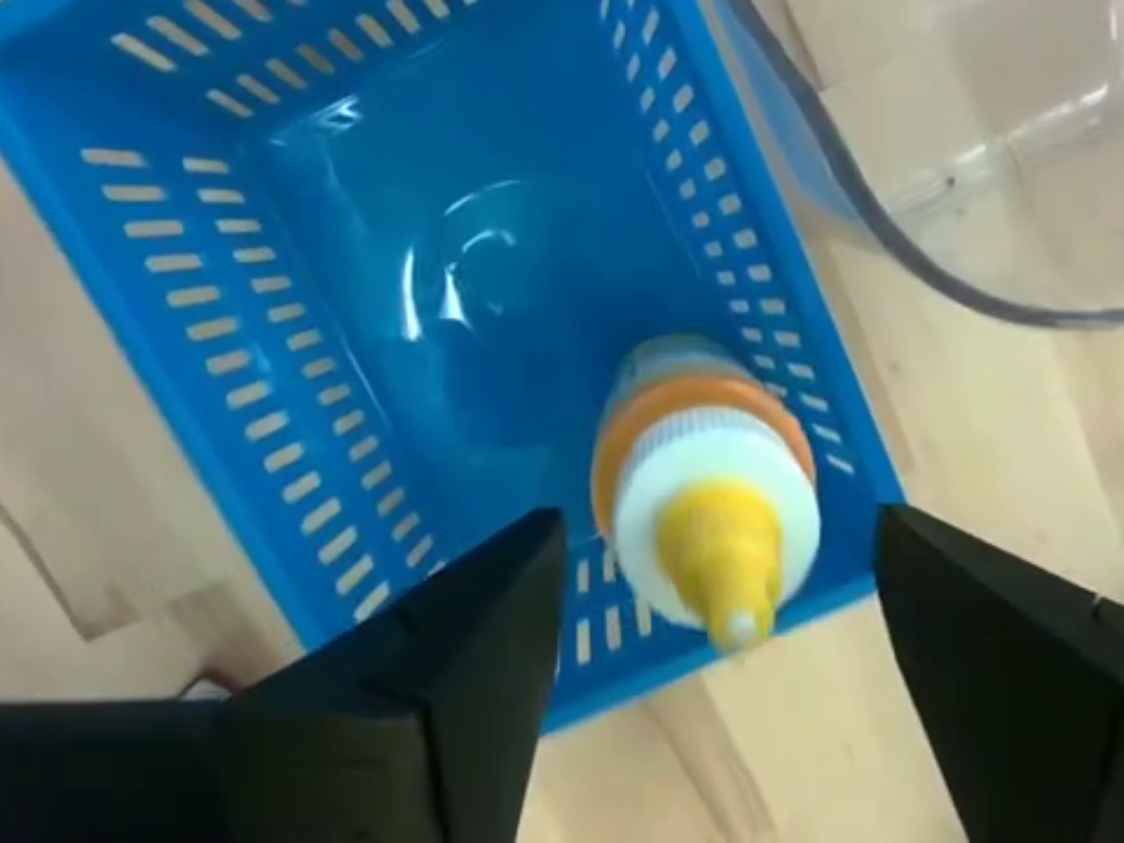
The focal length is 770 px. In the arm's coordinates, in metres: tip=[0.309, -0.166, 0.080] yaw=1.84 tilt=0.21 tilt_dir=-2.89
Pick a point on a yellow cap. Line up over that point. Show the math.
Yellow cap: pixel (720, 537)
Where the gripper would land: (738, 547)
Error right in the image ≈ -0.005 m
Error up in the image ≈ 0.009 m
Image right, in the arm's axes = (cos(yaw), sin(yaw)) = (cos(1.84), sin(1.84)) = (-0.266, 0.964)
Image up, in the arm's axes = (-sin(yaw), cos(yaw)) = (-0.964, -0.266)
Move = error right × image right + error up × image up = -0.005 × (-0.266, 0.964) + 0.009 × (-0.964, -0.266) = (-0.007, -0.007) m
Goal = tip + move = (0.309, -0.166) + (-0.007, -0.007) = (0.302, -0.173) m
Length of the move = √((-0.007)² + (-0.007)²) = 0.010 m
Already lined up (within 0.02 m)? 0.010 < 0.02, so yes
